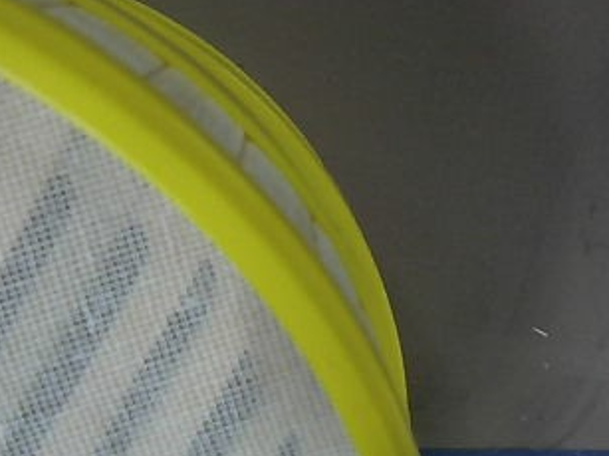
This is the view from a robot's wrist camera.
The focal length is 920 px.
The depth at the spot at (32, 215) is 159 mm.
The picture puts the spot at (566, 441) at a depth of 273 mm.
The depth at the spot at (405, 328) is 261 mm.
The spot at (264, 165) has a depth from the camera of 125 mm.
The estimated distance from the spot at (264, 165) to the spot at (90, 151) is 42 mm.
